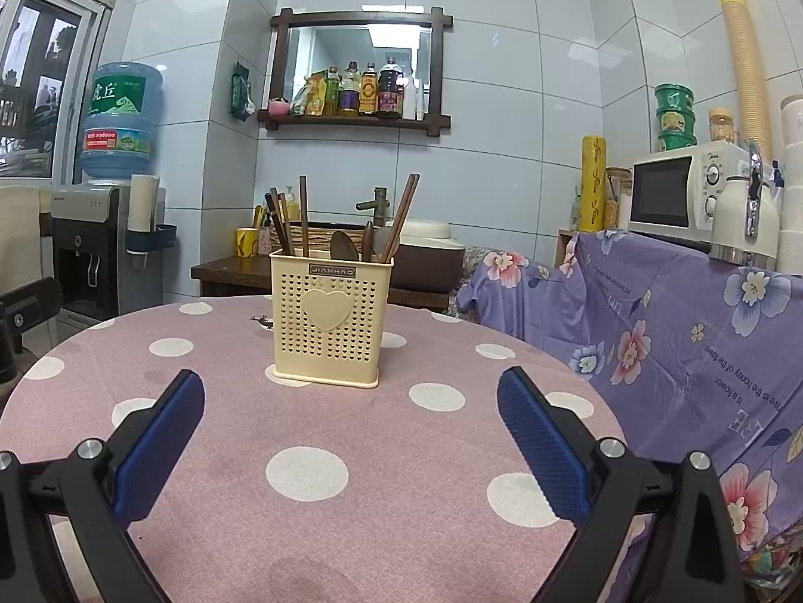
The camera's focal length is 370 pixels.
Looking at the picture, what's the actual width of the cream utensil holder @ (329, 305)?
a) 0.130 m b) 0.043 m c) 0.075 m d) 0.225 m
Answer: a
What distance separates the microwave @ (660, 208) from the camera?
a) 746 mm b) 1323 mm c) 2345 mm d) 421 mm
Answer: a
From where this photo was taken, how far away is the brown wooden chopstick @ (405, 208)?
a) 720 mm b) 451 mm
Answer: b
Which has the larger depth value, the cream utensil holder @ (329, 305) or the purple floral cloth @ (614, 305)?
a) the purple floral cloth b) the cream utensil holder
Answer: a
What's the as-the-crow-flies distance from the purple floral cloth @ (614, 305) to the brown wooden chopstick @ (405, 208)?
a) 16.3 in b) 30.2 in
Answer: b
